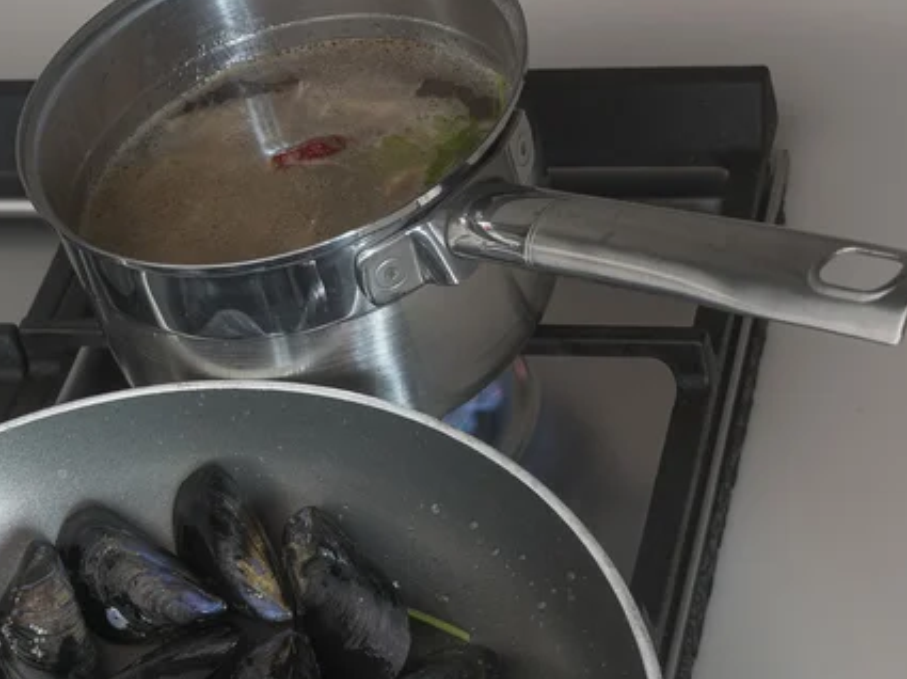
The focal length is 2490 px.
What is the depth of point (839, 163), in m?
0.894
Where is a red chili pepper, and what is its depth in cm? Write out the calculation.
Location: (310, 150)
Edges: (272, 163), (348, 139)
Span in the image = √((348 − 272)² + (163 − 139)²) = 80 px
True span ≈ 2.7 cm
Depth = focal length × true span ÷ span in the image = 2490 × 2.7 ÷ 80 = 84.0 cm
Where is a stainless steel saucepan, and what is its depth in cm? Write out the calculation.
Location: (427, 248)
Edges: (30, 101), (901, 325)
Span in the image = √((901 − 30)² + (325 − 101)²) = 899 px
True span ≈ 27.9 cm
Depth = focal length × true span ÷ span in the image = 2490 × 27.9 ÷ 899 = 77.3 cm
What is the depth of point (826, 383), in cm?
83.1
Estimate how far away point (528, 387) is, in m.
0.853
